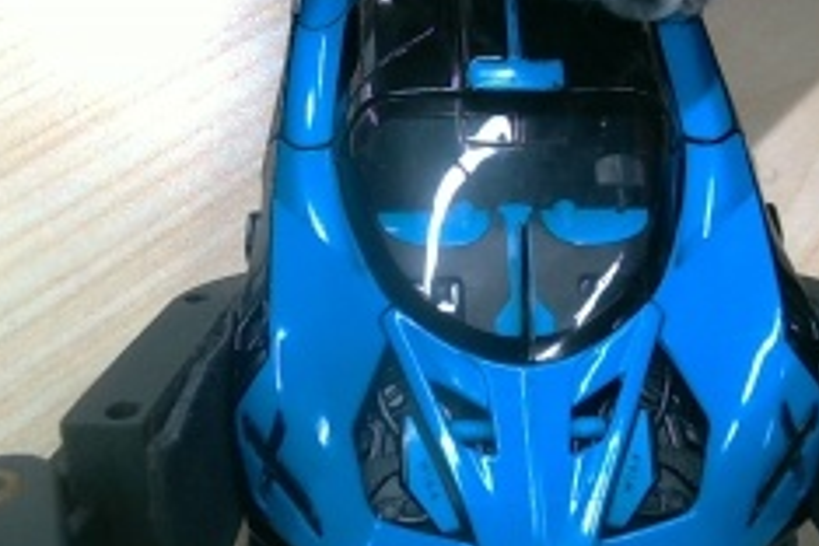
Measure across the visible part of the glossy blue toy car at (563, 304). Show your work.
Actual size: about 5.9 cm
Edges: (248, 260), (817, 340)
Apparent size = sqrt((817 - 248)^2 + (340 - 260)^2) = 575 px
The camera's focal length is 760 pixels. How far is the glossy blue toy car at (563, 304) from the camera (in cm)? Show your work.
Distance from the camera = focal length * actual size / apparent size = 760 * 5.9 / 575 = 7.8 cm
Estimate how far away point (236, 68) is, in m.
0.139
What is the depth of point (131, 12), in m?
0.147
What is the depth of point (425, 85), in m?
0.084
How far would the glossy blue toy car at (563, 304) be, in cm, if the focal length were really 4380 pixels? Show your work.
Distance from the camera = focal length * actual size / apparent size = 4380 * 5.9 / 575 = 44.9 cm
